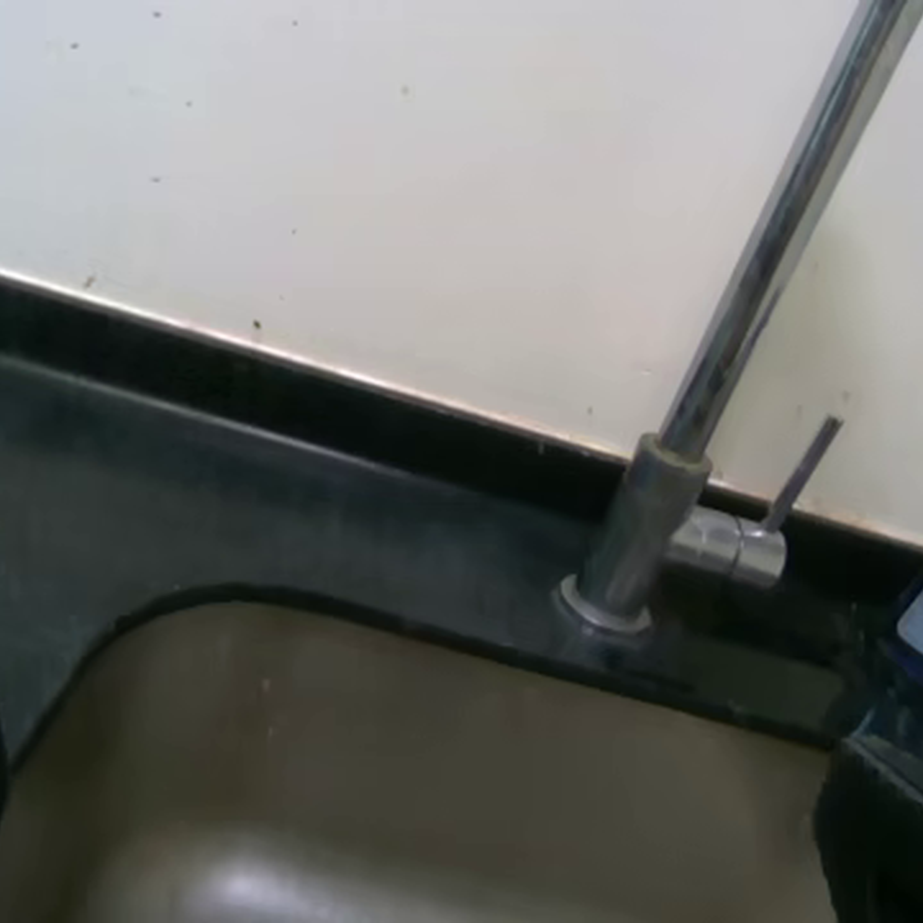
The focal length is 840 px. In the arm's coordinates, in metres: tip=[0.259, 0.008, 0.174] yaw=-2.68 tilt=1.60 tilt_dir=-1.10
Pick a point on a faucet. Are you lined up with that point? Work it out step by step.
Faucet: pixel (657, 529)
Where the gripper would land, going straight down: below the image
Gap right in the image: about 0.149 m
Gap up in the image: about 0.295 m
Image right, in the arm's axes = (cos(yaw), sin(yaw)) = (cos(-2.68), sin(-2.68)) = (-0.895, -0.445)
Image up, in the arm's axes = (-sin(yaw), cos(yaw)) = (0.445, -0.895)
Move = gap right * image right + gap up * image up = 0.149 * (-0.895, -0.445) + 0.295 * (0.445, -0.895) = (-0.002, -0.330) m
New position = tip + move = (0.259, 0.008) + (-0.002, -0.330) = (0.257, -0.322) m
Length of the move = sqrt((-0.002)^2 + (-0.330)^2) = 0.330 m
Lined up (within 0.02 m)? 0.330 >= 0.02, so no
